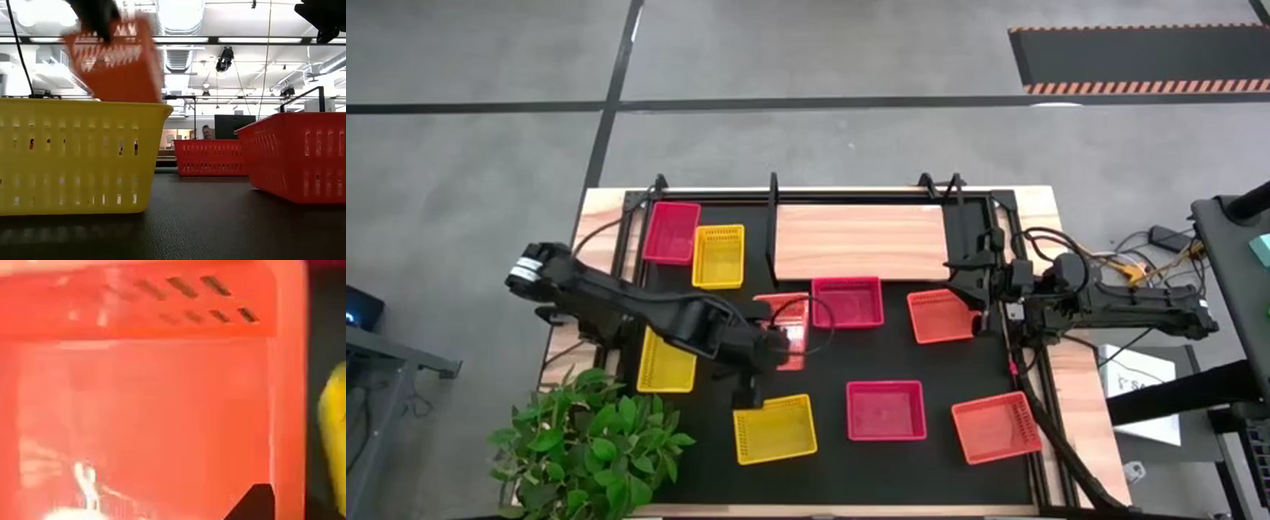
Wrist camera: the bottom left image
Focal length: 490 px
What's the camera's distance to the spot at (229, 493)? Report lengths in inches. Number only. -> 6.0
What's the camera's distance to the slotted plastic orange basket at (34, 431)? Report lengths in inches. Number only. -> 7.0
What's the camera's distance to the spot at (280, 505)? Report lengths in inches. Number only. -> 3.0
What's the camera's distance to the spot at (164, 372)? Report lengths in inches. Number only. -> 6.3
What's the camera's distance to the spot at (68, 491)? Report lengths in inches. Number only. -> 6.8
